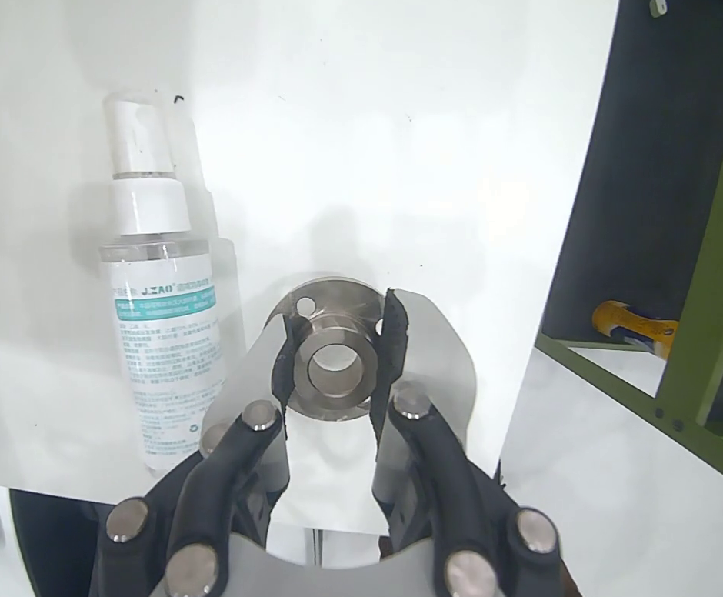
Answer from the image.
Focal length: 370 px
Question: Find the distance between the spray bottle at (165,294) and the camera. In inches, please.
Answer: 5.2 in

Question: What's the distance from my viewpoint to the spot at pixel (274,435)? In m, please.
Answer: 0.079 m

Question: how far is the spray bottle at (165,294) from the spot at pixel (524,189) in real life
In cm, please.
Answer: 14.8 cm

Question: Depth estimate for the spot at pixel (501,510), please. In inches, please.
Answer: 2.8 in

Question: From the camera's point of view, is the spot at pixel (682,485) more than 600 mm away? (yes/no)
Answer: yes

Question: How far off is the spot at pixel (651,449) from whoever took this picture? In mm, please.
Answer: 976 mm

